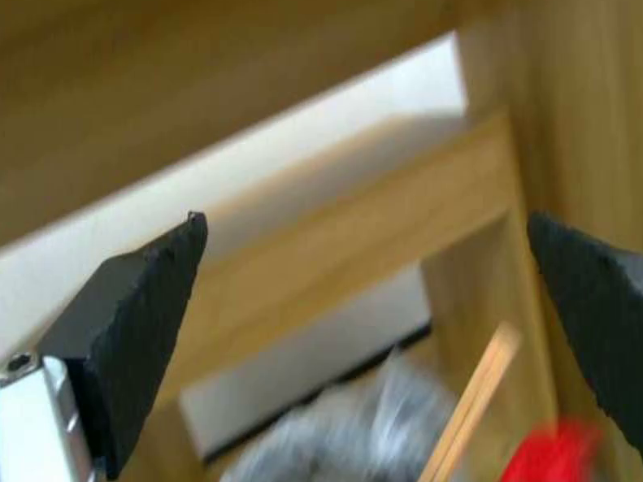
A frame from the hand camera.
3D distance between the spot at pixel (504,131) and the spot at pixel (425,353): 554 mm
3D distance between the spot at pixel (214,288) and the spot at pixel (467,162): 280 mm
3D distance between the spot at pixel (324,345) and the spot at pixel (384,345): 163 mm
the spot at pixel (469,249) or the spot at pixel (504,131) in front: the spot at pixel (504,131)
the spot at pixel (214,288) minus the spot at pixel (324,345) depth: -626 mm
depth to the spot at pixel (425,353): 893 mm
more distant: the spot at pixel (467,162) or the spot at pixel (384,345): the spot at pixel (384,345)
